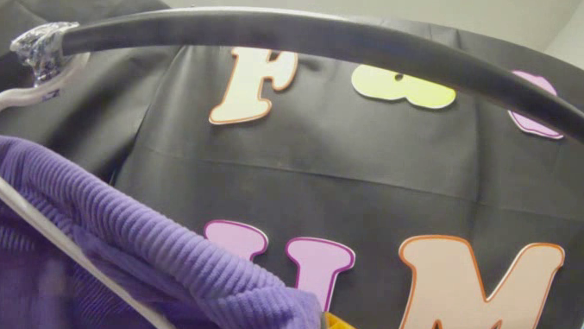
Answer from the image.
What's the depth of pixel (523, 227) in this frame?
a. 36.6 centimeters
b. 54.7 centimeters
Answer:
a. 36.6 centimeters
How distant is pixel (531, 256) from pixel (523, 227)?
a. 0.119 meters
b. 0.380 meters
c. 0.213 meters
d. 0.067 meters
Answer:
d. 0.067 meters
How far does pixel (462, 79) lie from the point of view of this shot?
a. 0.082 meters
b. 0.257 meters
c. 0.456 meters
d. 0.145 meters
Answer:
a. 0.082 meters
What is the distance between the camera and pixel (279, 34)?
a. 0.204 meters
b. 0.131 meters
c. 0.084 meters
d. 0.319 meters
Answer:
c. 0.084 meters
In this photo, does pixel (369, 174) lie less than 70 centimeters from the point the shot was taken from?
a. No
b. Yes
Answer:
b. Yes
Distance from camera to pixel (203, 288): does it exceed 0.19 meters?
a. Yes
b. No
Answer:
b. No
